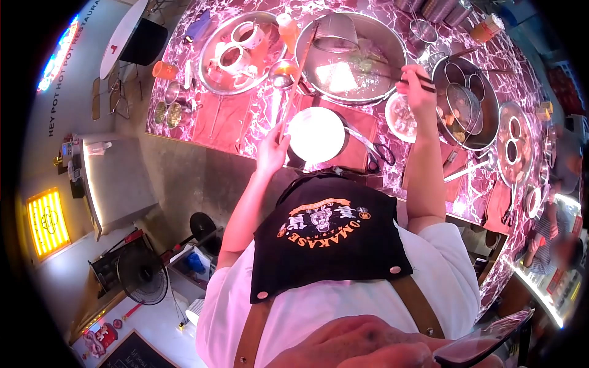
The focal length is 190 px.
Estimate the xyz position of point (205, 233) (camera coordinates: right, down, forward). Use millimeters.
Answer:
(-1128, 498, 1768)

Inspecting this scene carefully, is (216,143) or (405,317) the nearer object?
(405,317)

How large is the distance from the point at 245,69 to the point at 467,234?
2.196m

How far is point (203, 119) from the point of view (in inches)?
26.63

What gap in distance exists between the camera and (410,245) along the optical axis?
0.231m

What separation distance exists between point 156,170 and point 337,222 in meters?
2.434

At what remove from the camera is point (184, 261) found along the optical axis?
1214 mm

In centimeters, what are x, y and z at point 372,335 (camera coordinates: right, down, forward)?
(2.9, 6.9, 6.3)

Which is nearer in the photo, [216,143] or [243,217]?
[243,217]

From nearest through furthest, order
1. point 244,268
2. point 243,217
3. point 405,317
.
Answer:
1. point 405,317
2. point 244,268
3. point 243,217

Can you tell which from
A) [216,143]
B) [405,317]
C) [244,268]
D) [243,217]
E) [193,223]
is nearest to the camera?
[405,317]

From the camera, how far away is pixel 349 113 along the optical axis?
0.596 metres

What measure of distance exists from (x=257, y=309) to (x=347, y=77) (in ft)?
2.441

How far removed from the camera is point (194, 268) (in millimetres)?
1224

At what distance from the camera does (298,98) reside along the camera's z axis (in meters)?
0.607

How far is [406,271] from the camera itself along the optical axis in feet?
0.656

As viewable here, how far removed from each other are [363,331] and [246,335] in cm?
19.1

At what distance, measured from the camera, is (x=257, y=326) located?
0.182 m

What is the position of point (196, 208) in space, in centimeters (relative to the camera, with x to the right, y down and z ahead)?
(-122.2, 22.7, 175.9)

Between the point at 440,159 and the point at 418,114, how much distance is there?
104 millimetres

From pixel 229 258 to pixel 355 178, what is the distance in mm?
474

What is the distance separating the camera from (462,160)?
1.814 feet
